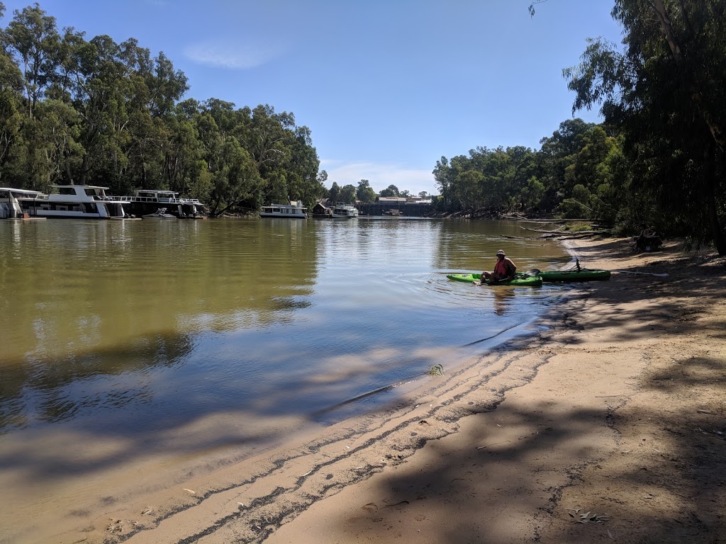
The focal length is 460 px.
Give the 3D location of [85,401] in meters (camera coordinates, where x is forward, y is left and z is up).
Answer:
(5.27, 3.17, -1.49)

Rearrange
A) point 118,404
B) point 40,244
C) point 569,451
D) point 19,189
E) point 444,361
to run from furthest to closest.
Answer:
point 19,189 → point 40,244 → point 444,361 → point 118,404 → point 569,451

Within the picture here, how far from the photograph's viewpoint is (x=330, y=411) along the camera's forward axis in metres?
5.02

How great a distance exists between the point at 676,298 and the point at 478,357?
578 centimetres

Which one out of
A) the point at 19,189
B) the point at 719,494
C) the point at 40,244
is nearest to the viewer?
the point at 719,494

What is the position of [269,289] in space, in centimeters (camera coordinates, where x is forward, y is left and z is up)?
(1312, 265, -49)

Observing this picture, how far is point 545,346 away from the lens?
7.37 metres

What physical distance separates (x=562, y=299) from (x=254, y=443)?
32.9 ft

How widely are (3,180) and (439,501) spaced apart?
67.8 meters

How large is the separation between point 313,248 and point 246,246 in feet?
12.9

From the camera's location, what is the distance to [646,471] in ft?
10.4

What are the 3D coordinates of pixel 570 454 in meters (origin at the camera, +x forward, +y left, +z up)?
(3.59, -1.61, -1.42)

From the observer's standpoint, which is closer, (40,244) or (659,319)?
(659,319)

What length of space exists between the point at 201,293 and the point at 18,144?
181 feet

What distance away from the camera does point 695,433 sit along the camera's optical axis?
365cm

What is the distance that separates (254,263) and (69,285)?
23.4 feet

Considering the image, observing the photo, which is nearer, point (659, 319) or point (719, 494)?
point (719, 494)

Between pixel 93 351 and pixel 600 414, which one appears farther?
pixel 93 351

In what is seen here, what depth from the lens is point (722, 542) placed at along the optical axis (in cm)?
238

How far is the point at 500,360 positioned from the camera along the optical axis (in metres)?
6.67

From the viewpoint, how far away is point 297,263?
19.5 metres

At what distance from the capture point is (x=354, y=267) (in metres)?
18.8

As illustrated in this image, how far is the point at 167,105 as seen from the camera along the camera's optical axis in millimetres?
74500
